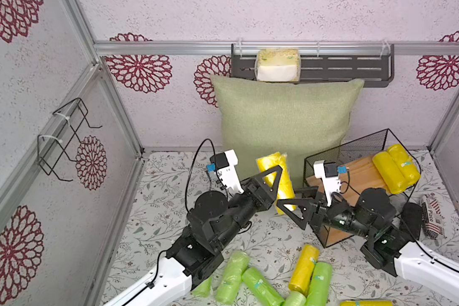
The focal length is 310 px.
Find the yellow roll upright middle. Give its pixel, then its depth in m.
(306, 257), 0.909 m
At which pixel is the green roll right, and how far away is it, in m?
(320, 280), 0.864 m
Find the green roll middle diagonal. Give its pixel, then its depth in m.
(259, 286), 0.842 m
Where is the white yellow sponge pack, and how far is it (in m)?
(272, 65), 0.921 m
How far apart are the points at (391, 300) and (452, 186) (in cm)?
56.5
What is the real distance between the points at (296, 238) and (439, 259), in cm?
50.6
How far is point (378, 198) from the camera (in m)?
0.582
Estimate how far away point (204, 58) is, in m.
0.990
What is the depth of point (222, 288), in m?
0.854
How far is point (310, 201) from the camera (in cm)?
61.7
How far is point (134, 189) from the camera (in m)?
1.135
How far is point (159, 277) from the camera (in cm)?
50.5
